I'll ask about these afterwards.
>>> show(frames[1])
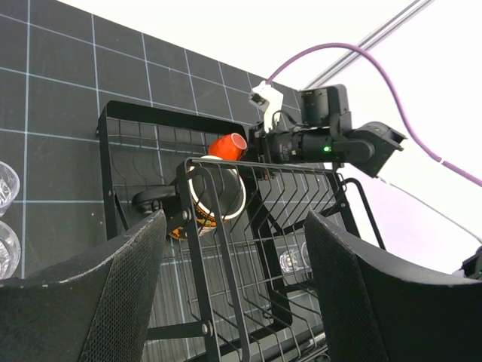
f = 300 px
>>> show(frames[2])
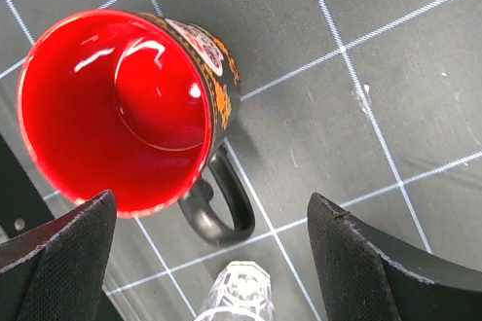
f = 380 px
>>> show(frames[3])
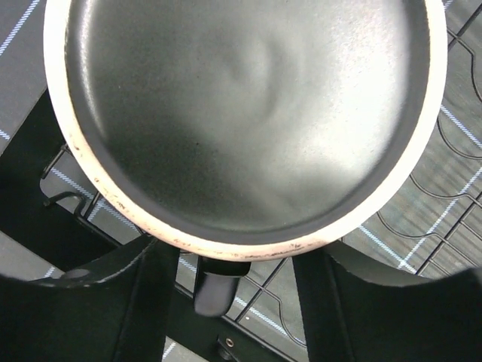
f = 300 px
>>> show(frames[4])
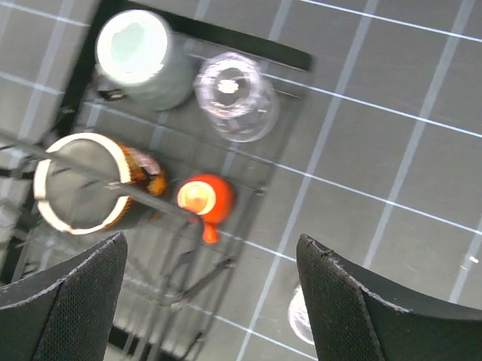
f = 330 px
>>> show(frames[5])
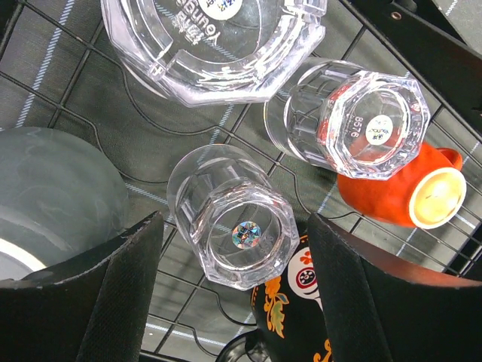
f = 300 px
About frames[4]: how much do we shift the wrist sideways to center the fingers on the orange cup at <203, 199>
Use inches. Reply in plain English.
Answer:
To line the gripper up with the orange cup at <203, 199>, it needs to move 0.5 in left.
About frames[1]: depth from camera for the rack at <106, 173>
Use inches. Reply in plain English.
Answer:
The distance from the camera to the rack at <106, 173> is 17.1 in.
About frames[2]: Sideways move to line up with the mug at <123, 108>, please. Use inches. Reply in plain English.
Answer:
The horizontal offset in the image from the tool tip to the mug at <123, 108> is 2.7 in left.
